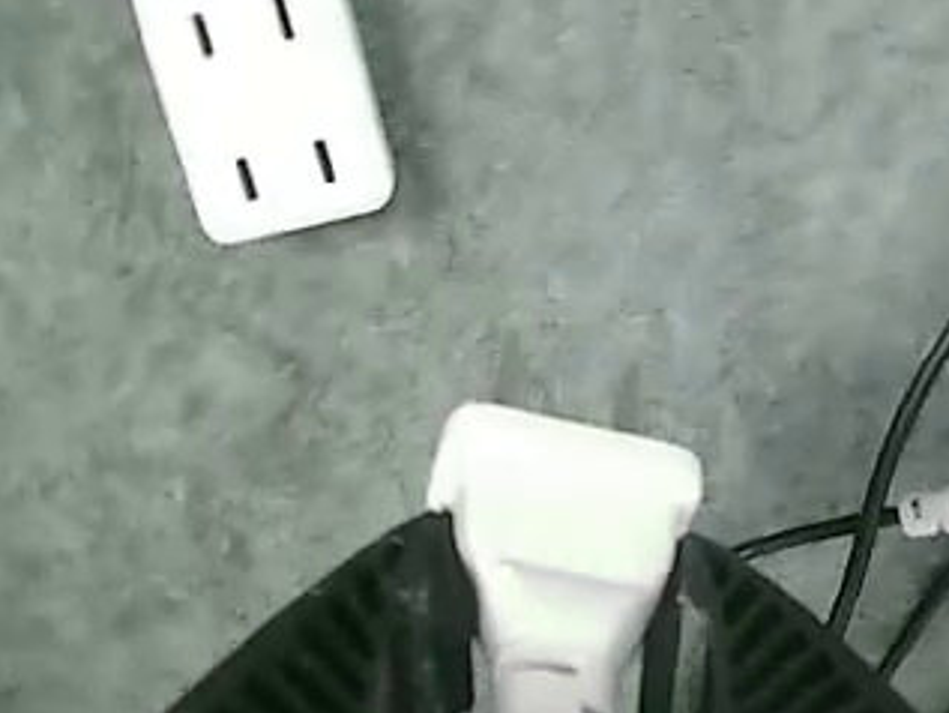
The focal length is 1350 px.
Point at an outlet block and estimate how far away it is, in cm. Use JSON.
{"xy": [255, 58], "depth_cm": 20.0}
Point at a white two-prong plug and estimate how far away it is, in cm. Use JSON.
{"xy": [564, 507], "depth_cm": 12.7}
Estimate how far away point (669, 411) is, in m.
0.249
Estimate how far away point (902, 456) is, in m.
0.258
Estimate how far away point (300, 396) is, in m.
0.239
